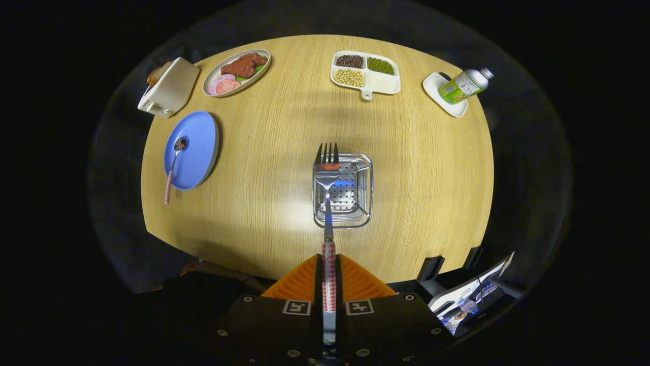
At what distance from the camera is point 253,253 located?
0.309m

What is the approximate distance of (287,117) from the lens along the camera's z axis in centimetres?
29.1

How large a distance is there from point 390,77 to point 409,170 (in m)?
0.250

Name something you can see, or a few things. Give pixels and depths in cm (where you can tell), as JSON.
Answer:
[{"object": "fork", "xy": [328, 203]}, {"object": "wire cutlery holder", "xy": [366, 193]}, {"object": "small white dish", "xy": [432, 84], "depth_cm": 27.8}, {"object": "blue plate", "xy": [200, 140], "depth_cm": 28.3}, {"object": "table", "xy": [264, 203], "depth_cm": 30.3}]

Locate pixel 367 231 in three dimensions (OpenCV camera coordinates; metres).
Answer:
(0.075, 0.093, 0.306)

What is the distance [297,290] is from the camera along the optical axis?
3.21 inches

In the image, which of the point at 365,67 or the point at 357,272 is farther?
the point at 365,67

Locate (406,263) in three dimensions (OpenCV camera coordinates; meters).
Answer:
(0.174, 0.190, 0.311)

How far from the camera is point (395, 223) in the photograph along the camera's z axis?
0.306 m

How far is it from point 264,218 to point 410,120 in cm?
37.7

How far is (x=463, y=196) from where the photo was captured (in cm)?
30.5

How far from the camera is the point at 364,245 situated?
0.308m

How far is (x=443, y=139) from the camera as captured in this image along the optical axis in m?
0.296

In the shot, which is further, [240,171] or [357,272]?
[240,171]

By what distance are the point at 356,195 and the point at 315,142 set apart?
0.135m

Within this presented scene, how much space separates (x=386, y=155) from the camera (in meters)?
0.298

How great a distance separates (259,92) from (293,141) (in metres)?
0.169
